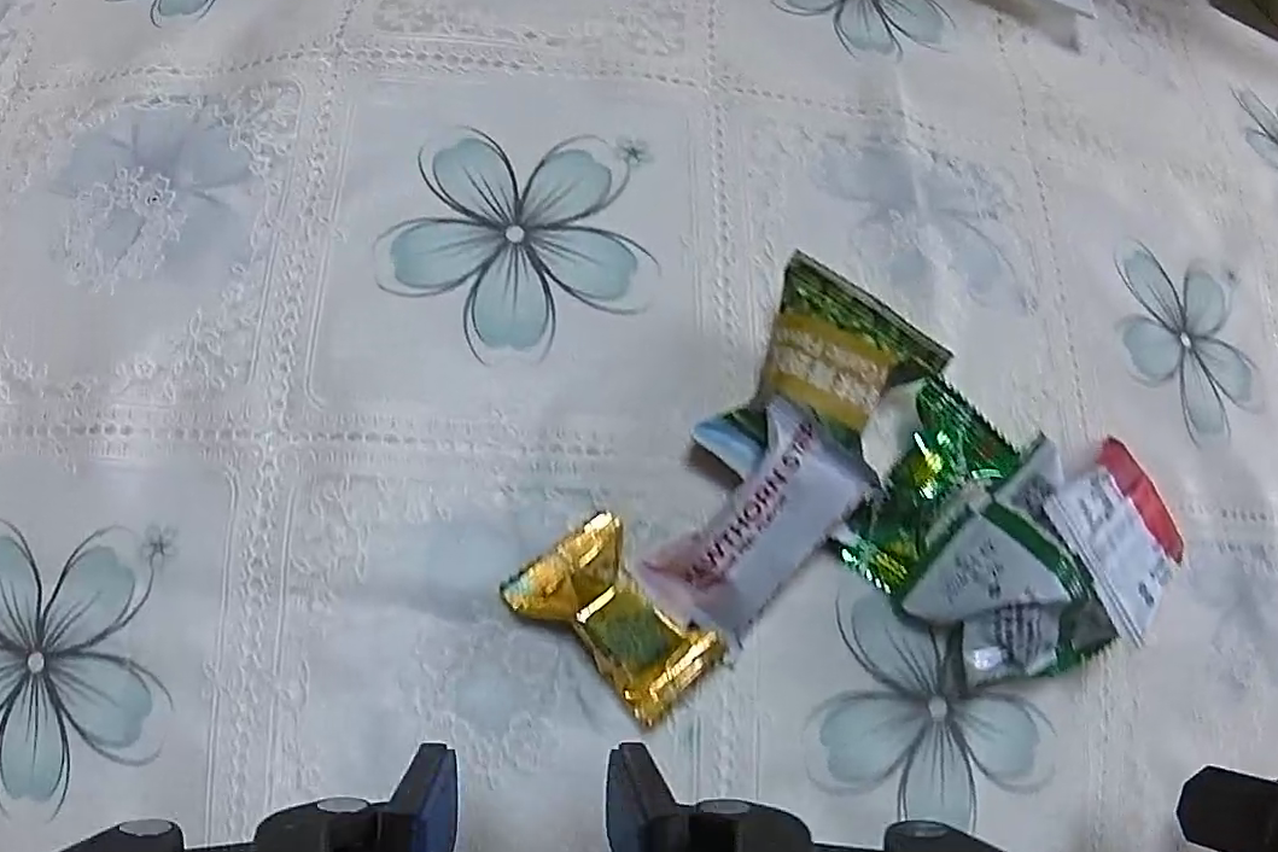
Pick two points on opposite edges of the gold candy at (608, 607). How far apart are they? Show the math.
Real size ≈ 4.9 cm
Endpoints: (550, 549), (688, 687)
Apparent size = √((688 - 550)² + (687 - 549)²) = 195 px
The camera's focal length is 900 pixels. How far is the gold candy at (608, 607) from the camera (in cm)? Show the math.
Distance from the camera = focal length · real size / apparent size = 900 · 4.9 / 195 = 22.6 cm
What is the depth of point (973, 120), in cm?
27.8
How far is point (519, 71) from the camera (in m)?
0.268
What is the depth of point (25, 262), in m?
0.247
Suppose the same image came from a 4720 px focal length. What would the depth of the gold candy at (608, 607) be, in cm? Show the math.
Distance from the camera = focal length · real size / apparent size = 4720 · 4.9 / 195 = 118.6 cm
